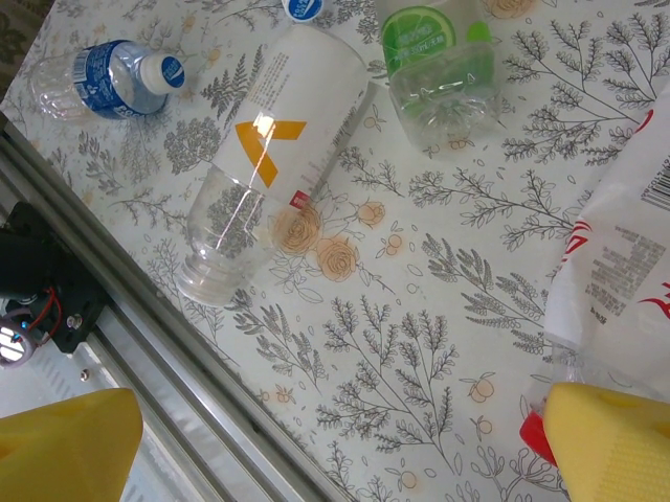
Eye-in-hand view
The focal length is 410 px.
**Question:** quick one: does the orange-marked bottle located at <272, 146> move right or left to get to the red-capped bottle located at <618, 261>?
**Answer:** right

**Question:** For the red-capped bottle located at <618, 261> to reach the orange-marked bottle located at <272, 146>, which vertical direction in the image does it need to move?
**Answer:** up

